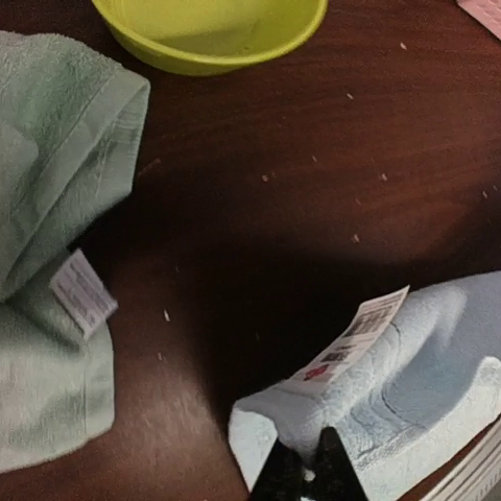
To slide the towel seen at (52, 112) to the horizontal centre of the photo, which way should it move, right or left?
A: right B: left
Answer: A
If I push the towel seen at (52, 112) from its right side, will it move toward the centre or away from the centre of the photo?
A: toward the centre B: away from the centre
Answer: B
